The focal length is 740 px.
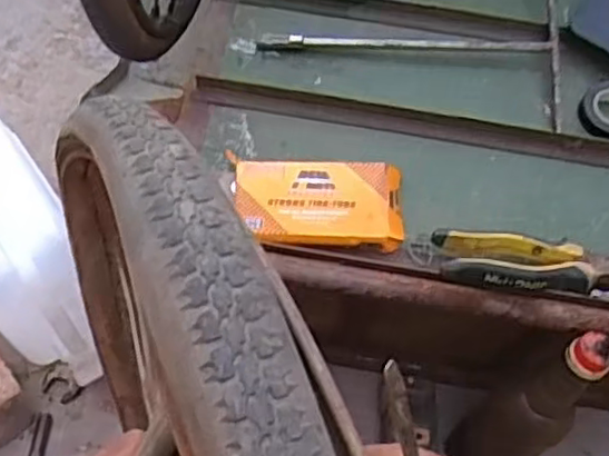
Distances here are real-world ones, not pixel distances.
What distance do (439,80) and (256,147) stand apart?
0.644 feet

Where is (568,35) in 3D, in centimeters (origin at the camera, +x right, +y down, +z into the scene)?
(27.1, -19.8, 75.6)

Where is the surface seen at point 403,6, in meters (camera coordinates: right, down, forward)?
(0.105, -0.235, 0.778)

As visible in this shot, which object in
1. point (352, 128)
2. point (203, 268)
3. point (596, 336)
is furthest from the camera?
point (352, 128)

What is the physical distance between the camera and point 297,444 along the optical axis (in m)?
0.265

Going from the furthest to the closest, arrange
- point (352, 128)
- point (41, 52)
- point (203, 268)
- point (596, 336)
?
point (41, 52) > point (352, 128) > point (596, 336) > point (203, 268)

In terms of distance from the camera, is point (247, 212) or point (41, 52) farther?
point (41, 52)

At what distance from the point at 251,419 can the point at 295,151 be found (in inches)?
18.12

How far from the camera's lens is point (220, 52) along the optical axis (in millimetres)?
745

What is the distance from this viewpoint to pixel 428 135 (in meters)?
0.720

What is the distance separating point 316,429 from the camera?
0.901 ft

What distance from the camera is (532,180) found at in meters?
0.696

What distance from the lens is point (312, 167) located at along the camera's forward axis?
2.202 ft

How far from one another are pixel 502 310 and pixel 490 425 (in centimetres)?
15.5

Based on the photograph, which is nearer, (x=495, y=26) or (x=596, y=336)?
(x=596, y=336)

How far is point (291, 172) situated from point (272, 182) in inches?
0.79

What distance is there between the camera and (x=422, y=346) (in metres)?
0.876

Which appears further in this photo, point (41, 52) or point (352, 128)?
point (41, 52)

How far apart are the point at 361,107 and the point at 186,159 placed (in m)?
0.411

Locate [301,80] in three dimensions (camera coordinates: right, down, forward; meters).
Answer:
(-0.003, -0.148, 0.739)

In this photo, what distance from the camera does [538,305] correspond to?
2.054ft

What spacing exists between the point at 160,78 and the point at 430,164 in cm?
46.6

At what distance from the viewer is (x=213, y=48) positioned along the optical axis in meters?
0.746
